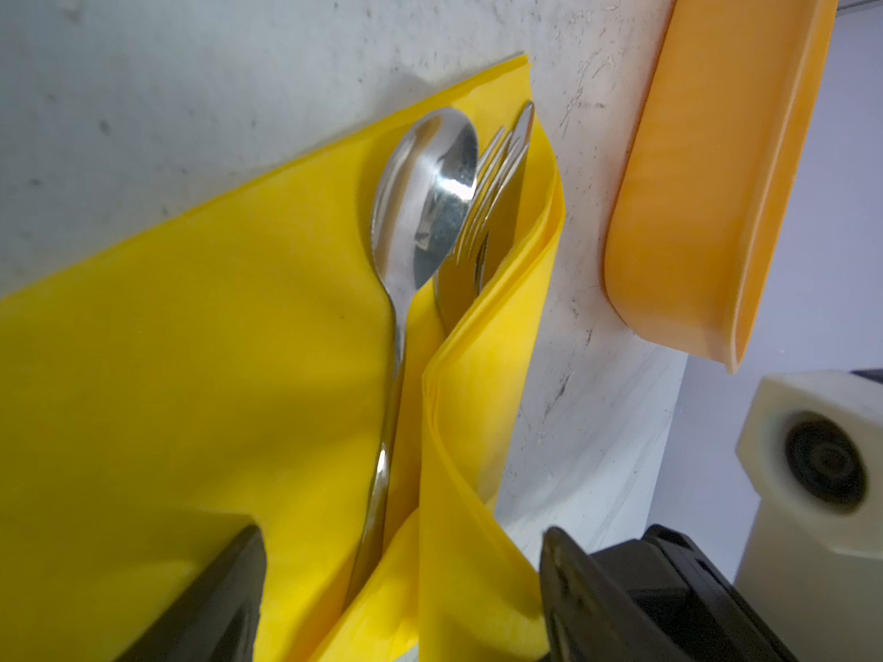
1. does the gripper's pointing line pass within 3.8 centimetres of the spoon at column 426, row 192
no
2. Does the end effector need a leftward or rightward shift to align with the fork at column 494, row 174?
right
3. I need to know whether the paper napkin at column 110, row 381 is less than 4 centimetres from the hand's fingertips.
no
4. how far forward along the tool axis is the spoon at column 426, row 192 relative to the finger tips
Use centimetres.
3.7 centimetres
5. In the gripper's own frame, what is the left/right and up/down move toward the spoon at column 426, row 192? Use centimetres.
right: 0.6 centimetres and up: 7.4 centimetres
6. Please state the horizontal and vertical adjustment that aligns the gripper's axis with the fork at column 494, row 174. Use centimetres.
right: 3.2 centimetres and up: 7.4 centimetres
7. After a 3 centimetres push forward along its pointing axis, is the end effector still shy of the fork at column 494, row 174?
yes
